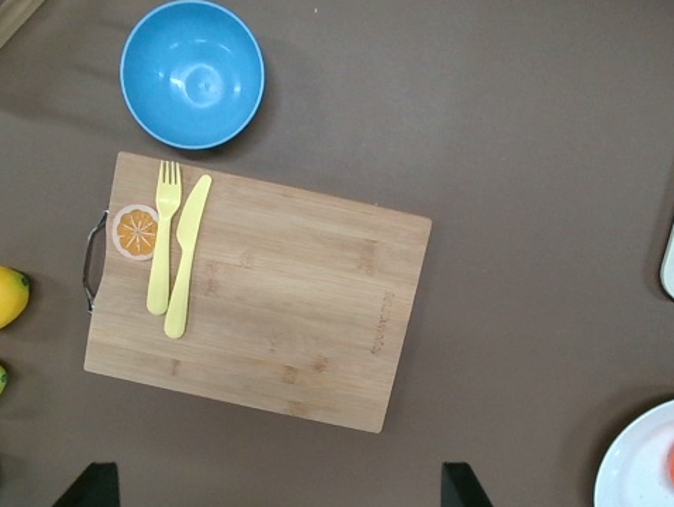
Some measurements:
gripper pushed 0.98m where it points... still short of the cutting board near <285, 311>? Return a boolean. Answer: false
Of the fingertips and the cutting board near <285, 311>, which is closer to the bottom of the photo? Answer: the fingertips
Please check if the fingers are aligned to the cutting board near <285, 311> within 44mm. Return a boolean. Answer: true
